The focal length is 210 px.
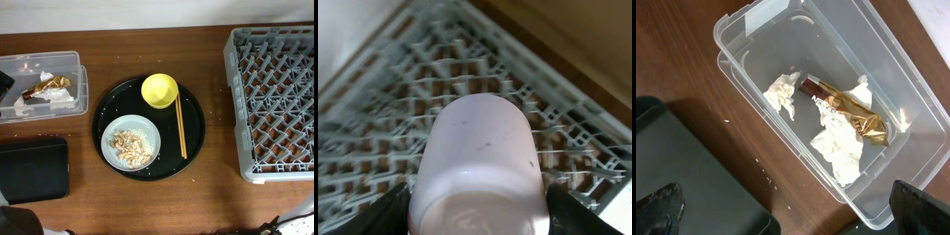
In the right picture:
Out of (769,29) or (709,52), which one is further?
(769,29)

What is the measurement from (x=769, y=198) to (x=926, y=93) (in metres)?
0.28

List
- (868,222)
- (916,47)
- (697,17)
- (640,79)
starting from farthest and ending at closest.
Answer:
(916,47), (697,17), (640,79), (868,222)

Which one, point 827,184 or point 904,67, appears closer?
point 904,67

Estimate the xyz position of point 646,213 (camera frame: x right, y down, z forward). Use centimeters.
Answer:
(-4.9, 3.2, 7.0)

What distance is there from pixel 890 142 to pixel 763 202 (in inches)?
9.77

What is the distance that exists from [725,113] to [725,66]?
0.07 m

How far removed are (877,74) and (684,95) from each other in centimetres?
31.3

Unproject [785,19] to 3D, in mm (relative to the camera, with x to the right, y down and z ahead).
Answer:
(-12, -163, 354)

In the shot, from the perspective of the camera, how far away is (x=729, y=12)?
33.3 centimetres

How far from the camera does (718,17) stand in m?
0.33

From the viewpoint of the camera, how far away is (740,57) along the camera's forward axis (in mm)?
333

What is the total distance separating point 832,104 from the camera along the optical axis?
32.5 centimetres

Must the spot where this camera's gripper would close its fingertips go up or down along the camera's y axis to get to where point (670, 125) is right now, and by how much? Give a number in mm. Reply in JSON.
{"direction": "up", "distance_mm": 22}

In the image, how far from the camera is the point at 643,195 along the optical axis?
0.29 metres

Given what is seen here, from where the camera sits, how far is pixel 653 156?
297 mm

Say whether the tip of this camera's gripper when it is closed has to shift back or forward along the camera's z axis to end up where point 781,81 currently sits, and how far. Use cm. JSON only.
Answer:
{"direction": "forward", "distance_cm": 22.3}

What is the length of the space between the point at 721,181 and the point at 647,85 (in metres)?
0.18

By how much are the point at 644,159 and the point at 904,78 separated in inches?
15.63

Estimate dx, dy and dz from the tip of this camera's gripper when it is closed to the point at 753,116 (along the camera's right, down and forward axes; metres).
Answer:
(-0.060, -0.036, 0.241)

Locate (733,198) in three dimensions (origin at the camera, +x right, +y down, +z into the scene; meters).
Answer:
(-0.092, 0.125, 0.322)

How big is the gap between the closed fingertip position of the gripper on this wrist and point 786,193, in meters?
0.27

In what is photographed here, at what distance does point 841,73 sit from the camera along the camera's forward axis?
1.231ft

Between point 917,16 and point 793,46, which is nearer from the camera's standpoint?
point 793,46

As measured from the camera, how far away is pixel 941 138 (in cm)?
31.4

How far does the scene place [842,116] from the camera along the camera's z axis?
0.33m

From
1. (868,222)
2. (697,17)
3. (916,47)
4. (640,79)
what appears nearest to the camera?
(868,222)
